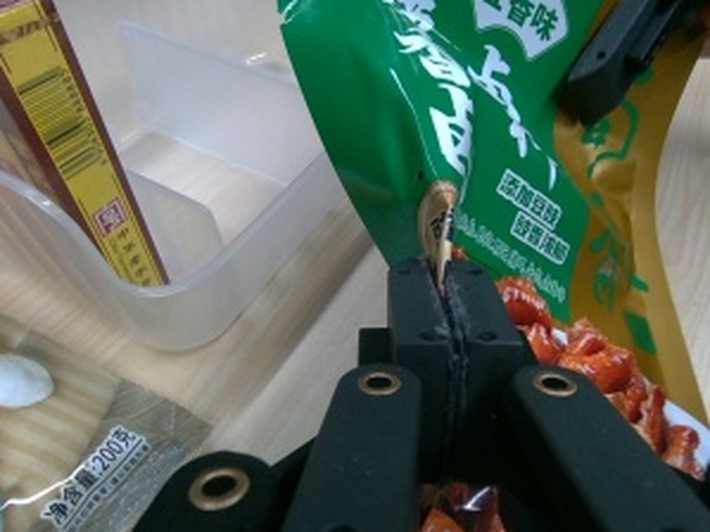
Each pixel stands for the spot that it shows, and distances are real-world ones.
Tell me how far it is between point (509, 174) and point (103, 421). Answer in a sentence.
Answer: A straight line from point (509, 174) to point (103, 421) would be 152 mm long.
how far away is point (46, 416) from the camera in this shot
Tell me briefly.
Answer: In camera coordinates, point (46, 416) has a depth of 169 mm.
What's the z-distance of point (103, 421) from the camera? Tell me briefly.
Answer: Point (103, 421) sits 176 mm from the camera.
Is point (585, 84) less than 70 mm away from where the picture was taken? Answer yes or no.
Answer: no
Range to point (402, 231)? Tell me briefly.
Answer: The z-distance from the camera to point (402, 231) is 122 mm.
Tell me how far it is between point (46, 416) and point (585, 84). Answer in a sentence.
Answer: The actual distance between point (46, 416) and point (585, 84) is close to 198 mm.
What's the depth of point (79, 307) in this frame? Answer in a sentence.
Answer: Seen from the camera, point (79, 307) lies at a depth of 225 mm.
